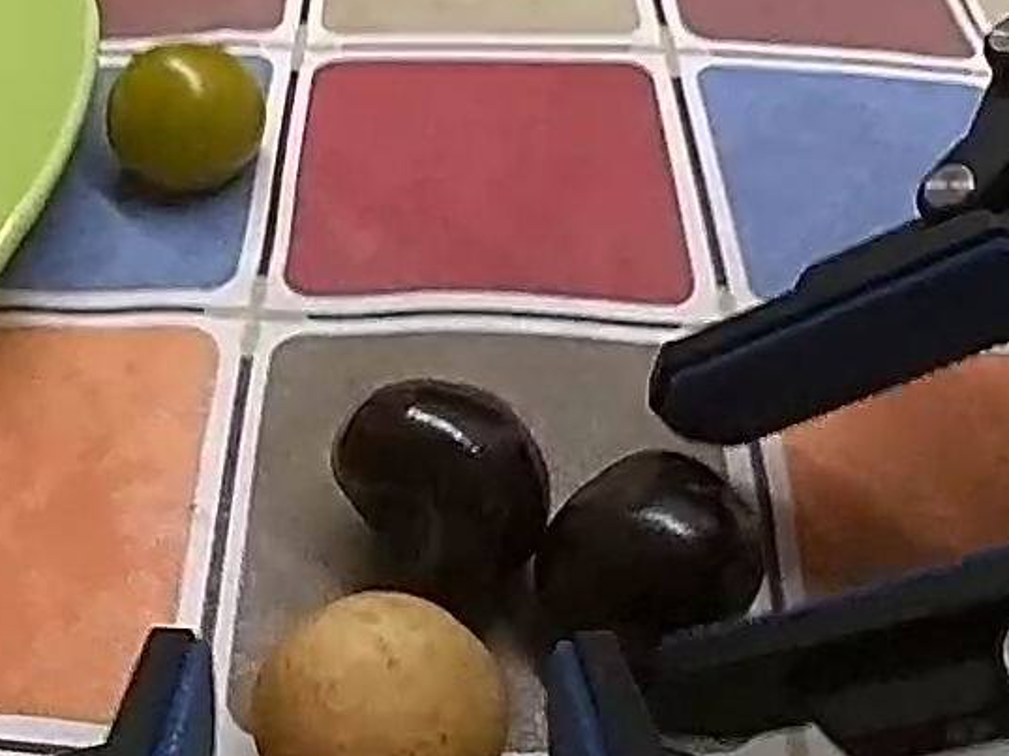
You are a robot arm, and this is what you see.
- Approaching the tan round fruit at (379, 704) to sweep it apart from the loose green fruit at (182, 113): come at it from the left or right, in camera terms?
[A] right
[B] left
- B
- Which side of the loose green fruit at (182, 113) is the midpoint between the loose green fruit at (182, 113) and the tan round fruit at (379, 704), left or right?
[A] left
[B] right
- B
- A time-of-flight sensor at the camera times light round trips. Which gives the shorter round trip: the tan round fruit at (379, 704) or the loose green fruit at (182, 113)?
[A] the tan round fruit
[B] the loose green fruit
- A
